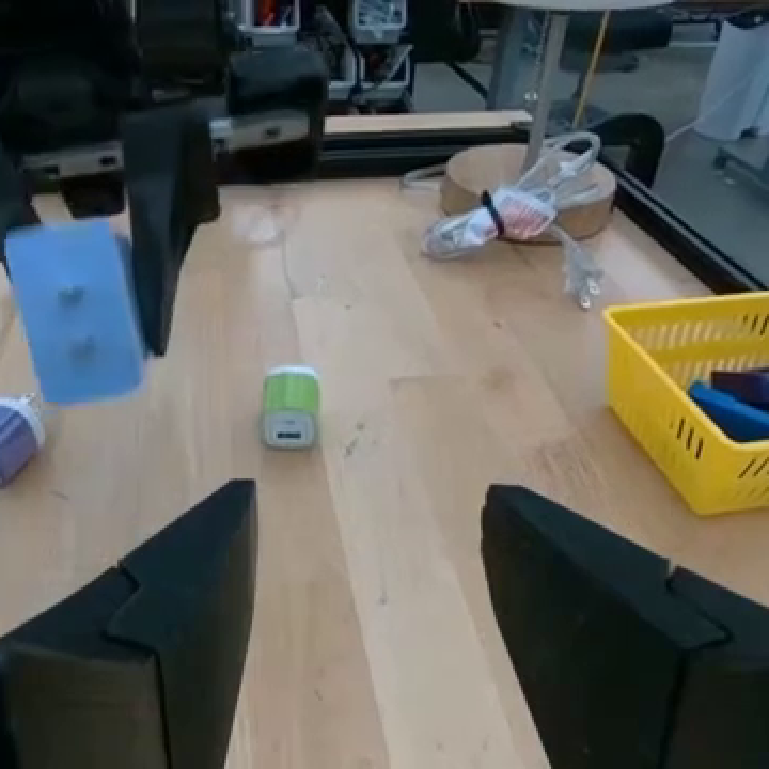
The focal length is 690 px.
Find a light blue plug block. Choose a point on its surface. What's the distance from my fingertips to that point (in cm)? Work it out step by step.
Where the fingertips would meet: pixel (367, 505), depth ~ 10.9 cm
Light blue plug block: pixel (67, 257), depth ~ 17.5 cm
Forward = object depth - fingertip depth = 17.5 - 10.9 = 6.6 cm
Right of the fingertips ~ -7.0 cm
Down from the fingertips ~ -5.2 cm
Distance = sqrt(forward**2 + right**2 + down**2) = sqrt(6.6**2 + (-7.0)**2 + (-5.2)**2) = 10.9 cm
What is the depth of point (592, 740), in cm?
7.3
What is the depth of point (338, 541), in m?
0.323
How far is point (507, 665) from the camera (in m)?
0.274
